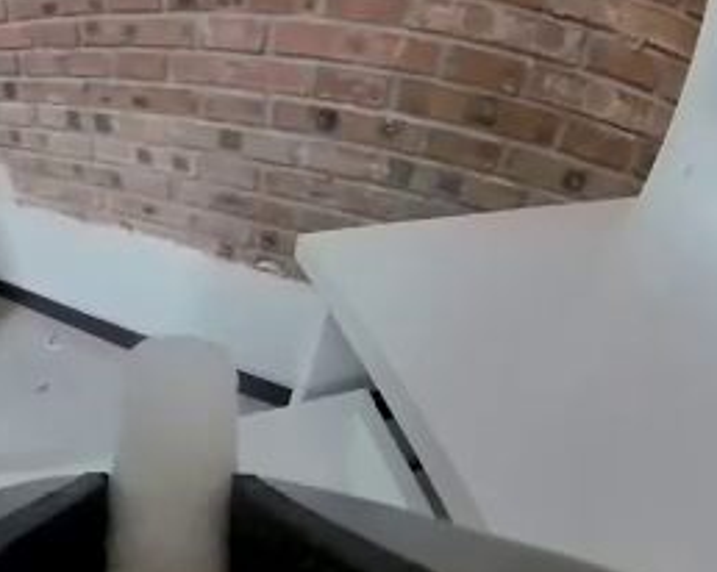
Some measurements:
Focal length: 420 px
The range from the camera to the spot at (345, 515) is 89 millimeters.
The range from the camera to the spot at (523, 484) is 151 millimeters.
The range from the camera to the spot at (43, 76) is 623 millimeters.
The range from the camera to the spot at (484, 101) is 615 millimeters.
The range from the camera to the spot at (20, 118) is 683 millimeters.
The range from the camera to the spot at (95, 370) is 936 millimeters.
